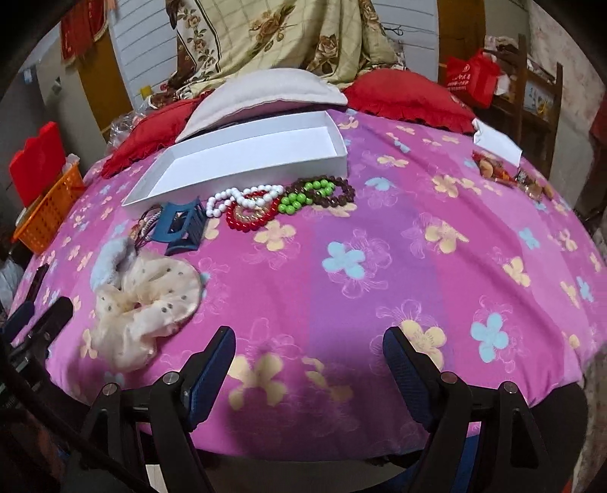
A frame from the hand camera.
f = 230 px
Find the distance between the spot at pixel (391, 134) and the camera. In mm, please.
Approximately 351mm.
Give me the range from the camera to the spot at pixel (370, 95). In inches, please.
Its depth is about 16.8in.
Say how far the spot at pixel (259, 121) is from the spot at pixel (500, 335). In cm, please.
approx 48.1cm
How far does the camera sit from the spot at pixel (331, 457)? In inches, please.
4.4in from the camera.
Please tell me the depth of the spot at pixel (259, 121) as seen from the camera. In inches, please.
I'd estimate 14.8in.
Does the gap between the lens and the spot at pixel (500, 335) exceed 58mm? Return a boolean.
True
